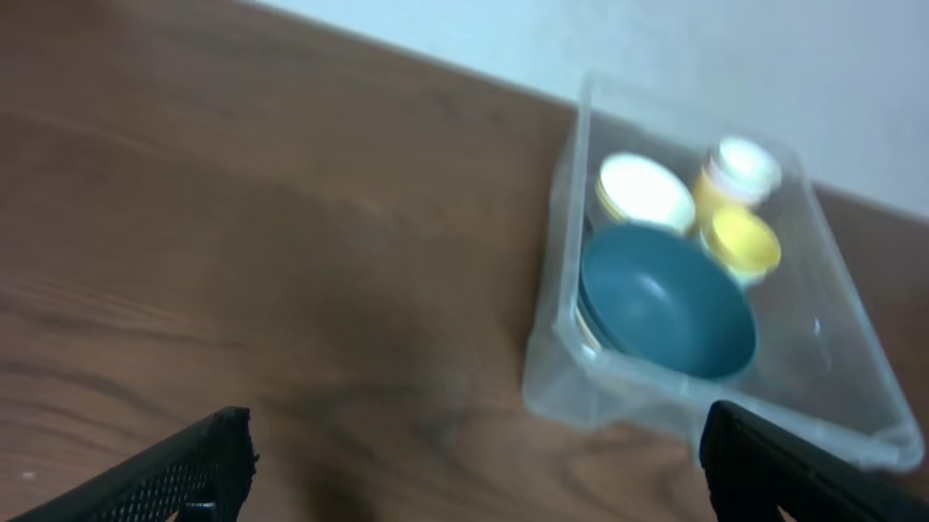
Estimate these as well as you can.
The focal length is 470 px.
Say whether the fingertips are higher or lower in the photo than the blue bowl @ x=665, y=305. lower
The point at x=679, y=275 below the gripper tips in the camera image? no
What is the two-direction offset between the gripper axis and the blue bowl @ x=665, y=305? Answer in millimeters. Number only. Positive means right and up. (198, -174)
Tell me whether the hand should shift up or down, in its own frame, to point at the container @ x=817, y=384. down
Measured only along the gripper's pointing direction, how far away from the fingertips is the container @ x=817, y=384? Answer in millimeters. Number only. 242
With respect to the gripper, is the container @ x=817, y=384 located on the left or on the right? right
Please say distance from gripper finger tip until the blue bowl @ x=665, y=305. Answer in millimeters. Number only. 425
